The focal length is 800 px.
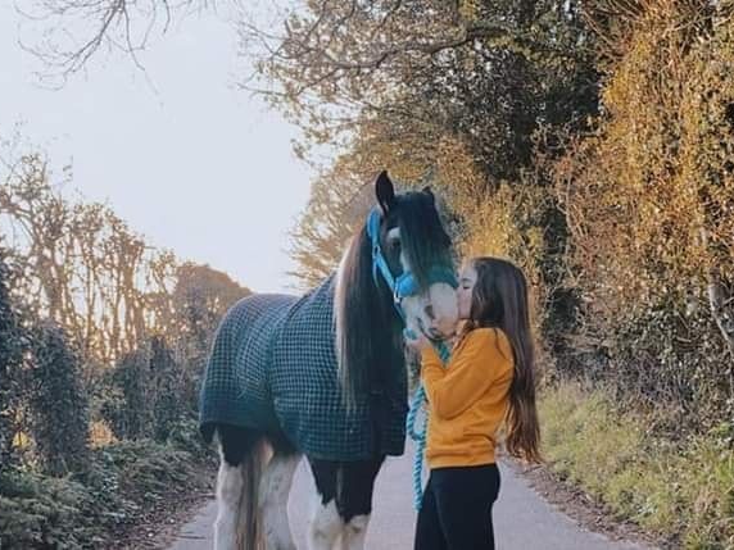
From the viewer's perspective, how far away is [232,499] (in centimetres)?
378

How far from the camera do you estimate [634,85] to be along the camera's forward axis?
594cm

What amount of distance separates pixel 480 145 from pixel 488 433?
893 cm

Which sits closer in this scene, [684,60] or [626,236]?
[684,60]

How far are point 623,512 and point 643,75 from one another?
122 inches

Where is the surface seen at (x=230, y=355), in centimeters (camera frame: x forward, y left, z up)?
(385, 66, -39)

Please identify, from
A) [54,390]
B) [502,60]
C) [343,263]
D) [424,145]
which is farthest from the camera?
[424,145]

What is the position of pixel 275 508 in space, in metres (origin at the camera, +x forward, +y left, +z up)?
(3.78, 0.43, -1.10)

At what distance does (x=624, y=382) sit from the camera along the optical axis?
295 inches

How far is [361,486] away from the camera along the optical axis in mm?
2914

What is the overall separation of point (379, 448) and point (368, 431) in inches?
4.1

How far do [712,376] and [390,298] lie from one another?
122 inches

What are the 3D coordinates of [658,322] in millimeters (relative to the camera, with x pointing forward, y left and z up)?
(5776, -2094, -341)

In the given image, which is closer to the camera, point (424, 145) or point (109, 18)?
point (109, 18)

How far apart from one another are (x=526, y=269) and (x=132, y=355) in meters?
5.23

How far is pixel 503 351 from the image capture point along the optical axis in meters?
2.84

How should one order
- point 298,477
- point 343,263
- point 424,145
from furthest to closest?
point 424,145
point 298,477
point 343,263

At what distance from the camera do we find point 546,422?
9.39 m

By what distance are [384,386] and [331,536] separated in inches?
22.5

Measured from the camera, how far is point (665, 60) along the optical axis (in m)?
5.53

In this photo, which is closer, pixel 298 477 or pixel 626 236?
pixel 626 236

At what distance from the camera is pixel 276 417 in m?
3.48

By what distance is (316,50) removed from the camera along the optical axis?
820cm
